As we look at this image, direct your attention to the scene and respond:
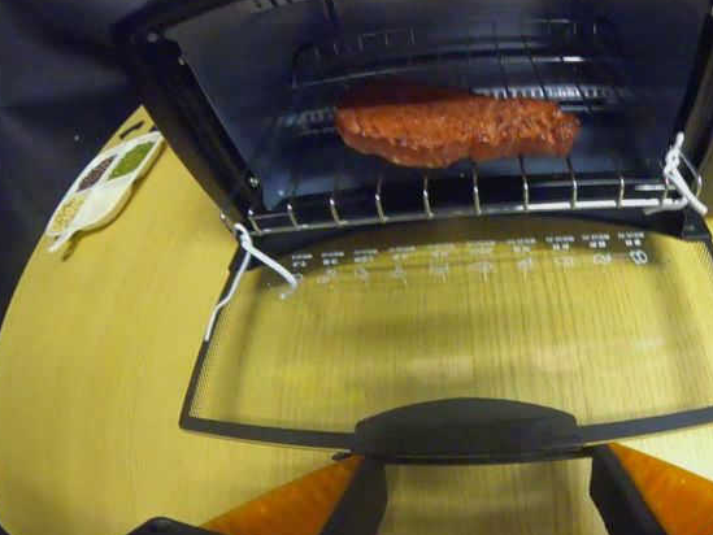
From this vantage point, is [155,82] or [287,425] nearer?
[155,82]

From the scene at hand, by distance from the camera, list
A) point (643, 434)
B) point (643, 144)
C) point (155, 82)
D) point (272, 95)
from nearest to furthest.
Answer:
point (643, 434) → point (155, 82) → point (643, 144) → point (272, 95)

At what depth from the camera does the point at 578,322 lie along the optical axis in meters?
0.182

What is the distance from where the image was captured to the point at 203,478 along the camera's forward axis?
0.202 meters

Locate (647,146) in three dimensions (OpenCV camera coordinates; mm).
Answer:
(158, -83, 190)

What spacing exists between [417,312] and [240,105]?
0.544 ft

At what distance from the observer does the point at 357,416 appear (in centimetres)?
19.5

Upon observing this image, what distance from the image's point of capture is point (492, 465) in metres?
0.159

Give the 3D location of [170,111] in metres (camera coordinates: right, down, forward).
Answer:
(-0.096, -0.084, 0.180)

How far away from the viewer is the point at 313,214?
22.7 centimetres

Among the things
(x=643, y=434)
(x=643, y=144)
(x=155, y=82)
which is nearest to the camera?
(x=643, y=434)

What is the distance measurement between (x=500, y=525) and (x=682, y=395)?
0.353 feet

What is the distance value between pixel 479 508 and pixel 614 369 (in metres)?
0.096

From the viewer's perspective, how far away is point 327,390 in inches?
8.23

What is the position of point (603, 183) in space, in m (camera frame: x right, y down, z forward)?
(0.115, -0.048, 0.175)

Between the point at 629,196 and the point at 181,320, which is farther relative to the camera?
the point at 181,320

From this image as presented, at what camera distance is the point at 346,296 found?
237 millimetres

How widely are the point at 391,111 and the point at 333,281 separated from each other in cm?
11.3

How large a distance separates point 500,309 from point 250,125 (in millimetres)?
185

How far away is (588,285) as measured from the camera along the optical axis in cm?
19.1

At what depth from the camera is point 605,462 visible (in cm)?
10.5

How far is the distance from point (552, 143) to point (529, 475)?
16.6 centimetres

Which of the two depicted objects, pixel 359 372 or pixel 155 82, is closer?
pixel 155 82
